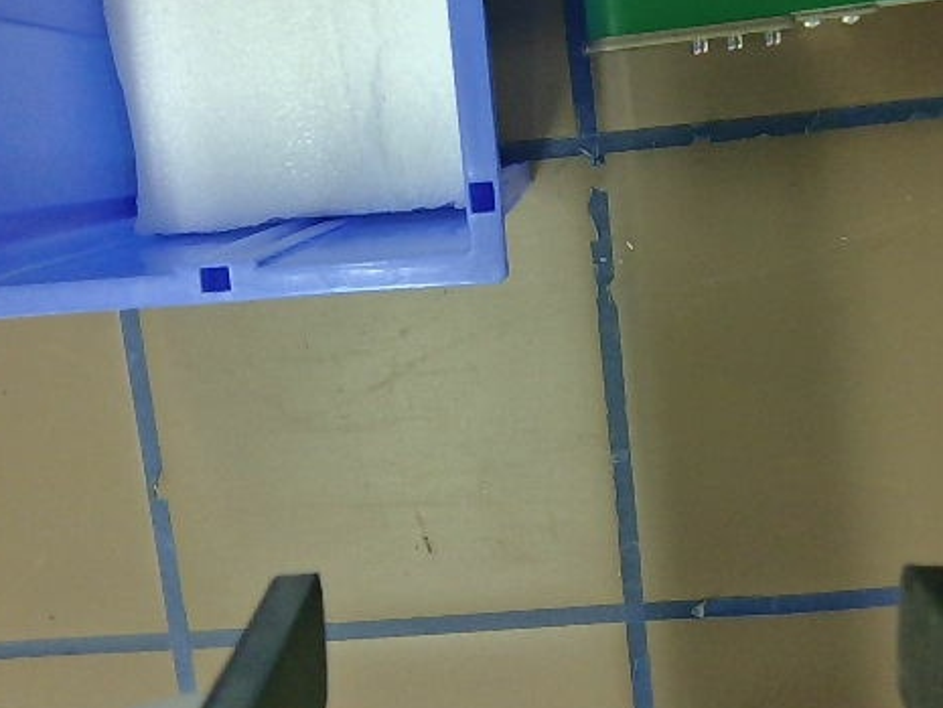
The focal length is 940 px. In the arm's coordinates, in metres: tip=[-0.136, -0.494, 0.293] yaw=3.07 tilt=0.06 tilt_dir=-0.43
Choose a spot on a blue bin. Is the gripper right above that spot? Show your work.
Blue bin: pixel (19, 98)
Going straight down, the gripper lands at: (595, 315)
Gap right in the image ≈ -0.222 m
Gap up in the image ≈ 0.103 m
Image right, in the arm's axes = (cos(yaw), sin(yaw)) = (cos(3.07), sin(3.07)) = (-0.997, 0.072)
Image up, in the arm's axes = (-sin(yaw), cos(yaw)) = (-0.072, -0.997)
Move = gap right × image right + gap up × image up = -0.222 × (-0.997, 0.072) + 0.103 × (-0.072, -0.997) = (0.214, -0.119) m
Target = tip + move = (-0.136, -0.494) + (0.214, -0.119) = (0.078, -0.613) m
Distance to move = √(0.214² + (-0.119)²) = 0.245 m
Lined up (within 0.02 m)? 0.245 ≥ 0.02, so no
